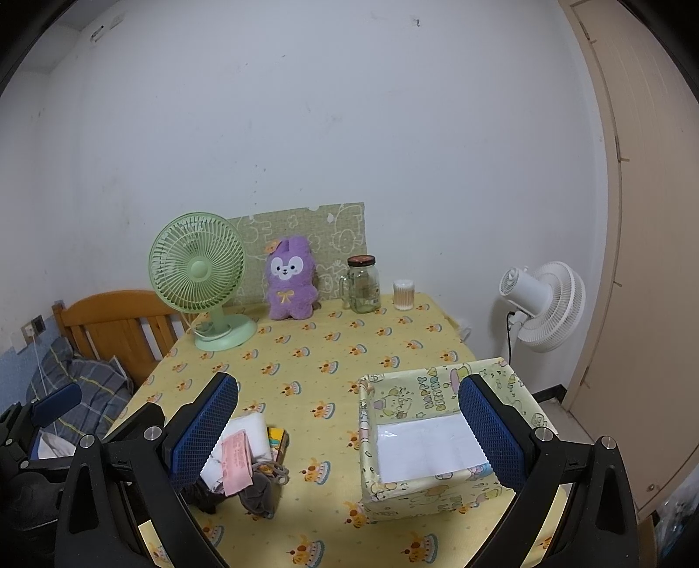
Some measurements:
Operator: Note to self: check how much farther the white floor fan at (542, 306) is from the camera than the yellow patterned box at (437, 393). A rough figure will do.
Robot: 31 centimeters
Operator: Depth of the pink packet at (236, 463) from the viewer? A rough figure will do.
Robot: 24 centimeters
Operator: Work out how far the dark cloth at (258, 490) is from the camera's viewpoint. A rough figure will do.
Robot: 22 centimeters
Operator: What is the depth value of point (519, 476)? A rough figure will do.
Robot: 5 centimeters
